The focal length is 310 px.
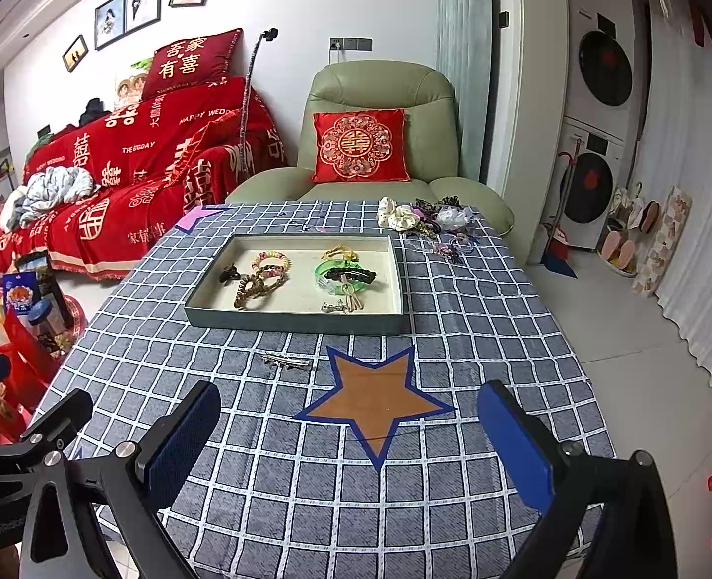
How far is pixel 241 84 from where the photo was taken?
1.40 m

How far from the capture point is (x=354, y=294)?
440mm

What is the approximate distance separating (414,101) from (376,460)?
1.49 metres

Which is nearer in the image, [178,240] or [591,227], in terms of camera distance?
[178,240]

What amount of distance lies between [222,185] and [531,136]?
4.396 feet

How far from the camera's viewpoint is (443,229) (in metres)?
0.62

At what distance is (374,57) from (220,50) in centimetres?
94.9

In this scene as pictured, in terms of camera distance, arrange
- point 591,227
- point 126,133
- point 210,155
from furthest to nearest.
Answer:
point 591,227 > point 126,133 > point 210,155

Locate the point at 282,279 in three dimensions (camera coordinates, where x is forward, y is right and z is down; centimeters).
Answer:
(45.7, -11.3, -1.5)

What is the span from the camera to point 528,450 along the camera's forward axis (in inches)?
2.65

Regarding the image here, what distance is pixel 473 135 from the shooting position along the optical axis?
1.28 meters

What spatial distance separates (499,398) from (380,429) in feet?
0.70

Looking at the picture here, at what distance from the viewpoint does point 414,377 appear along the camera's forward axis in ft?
1.07

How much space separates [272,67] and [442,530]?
2136 millimetres

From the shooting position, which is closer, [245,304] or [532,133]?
[245,304]

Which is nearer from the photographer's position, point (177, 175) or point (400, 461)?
point (400, 461)

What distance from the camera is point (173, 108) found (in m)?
1.36

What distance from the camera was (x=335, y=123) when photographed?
1.21 m

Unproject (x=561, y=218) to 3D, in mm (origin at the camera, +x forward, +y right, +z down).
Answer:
(1551, 1278, -446)

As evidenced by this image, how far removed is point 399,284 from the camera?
417 millimetres

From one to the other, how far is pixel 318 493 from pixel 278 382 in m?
0.13

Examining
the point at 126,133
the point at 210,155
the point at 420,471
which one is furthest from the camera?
the point at 126,133

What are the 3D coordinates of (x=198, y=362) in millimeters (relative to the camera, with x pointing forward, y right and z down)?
(332, -194, 89)
